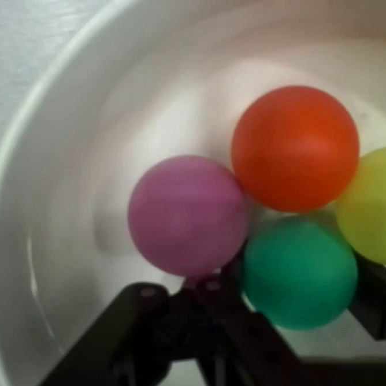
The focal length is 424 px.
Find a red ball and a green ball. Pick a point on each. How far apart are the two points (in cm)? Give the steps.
Red ball: at (296, 148), depth ≈ 12.3 cm
Green ball: at (300, 282), depth ≈ 13.6 cm
Difference across the image ≈ 4.1 cm
Depth difference = 13.6 - 12.3 = 1.3 cm
Straight-line distance = sqrt(difference across the image^2 + depth difference^2) = sqrt(4.1^2 + 1.3^2) = 4.3 cm
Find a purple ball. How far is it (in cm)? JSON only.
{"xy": [188, 215], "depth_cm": 13.4}
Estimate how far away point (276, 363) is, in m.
0.09
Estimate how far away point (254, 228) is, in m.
0.16
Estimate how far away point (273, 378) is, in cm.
8.1
